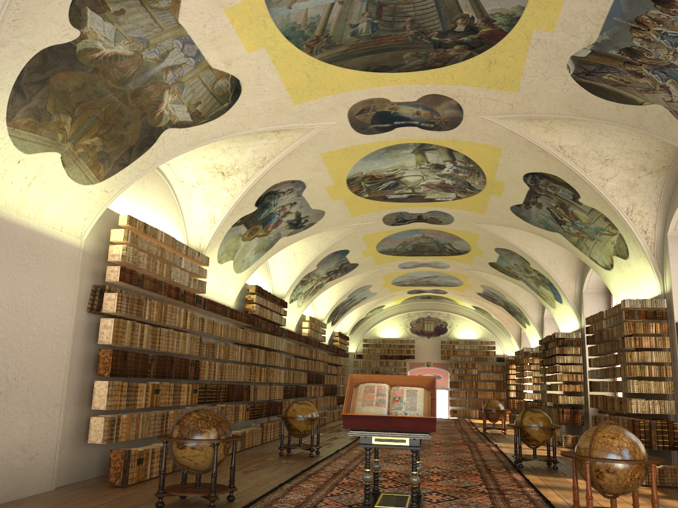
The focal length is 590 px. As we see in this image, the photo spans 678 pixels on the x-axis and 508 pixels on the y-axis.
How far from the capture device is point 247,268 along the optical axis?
58.4 ft

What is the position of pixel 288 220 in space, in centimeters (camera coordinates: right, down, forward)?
(-149, -132, 1721)

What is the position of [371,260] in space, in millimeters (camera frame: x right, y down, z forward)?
(1399, -209, 25570)

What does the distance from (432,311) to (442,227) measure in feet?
61.1

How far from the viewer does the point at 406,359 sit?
38.5 metres

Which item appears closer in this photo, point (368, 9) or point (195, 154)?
point (368, 9)

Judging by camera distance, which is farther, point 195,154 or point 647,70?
point 195,154

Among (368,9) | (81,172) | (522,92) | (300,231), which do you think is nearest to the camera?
(368,9)

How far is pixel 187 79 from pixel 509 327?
29985 mm

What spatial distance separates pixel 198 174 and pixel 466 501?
9.08 meters

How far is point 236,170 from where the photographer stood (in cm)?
1373

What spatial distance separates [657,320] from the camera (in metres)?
13.3

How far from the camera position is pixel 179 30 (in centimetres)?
860

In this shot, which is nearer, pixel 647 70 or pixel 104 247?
pixel 647 70

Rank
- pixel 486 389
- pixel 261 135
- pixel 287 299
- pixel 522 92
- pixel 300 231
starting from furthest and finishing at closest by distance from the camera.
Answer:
1. pixel 486 389
2. pixel 287 299
3. pixel 300 231
4. pixel 261 135
5. pixel 522 92

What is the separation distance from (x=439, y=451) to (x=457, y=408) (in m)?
21.4

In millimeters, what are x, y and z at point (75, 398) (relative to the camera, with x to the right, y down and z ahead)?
(-4614, 2324, 10265)

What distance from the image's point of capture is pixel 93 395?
33.6 ft

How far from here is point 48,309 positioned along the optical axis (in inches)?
372

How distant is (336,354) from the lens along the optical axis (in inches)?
1314

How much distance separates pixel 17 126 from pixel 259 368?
11.9m

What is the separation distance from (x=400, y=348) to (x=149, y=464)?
2914 cm

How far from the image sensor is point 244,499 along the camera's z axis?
9261 millimetres
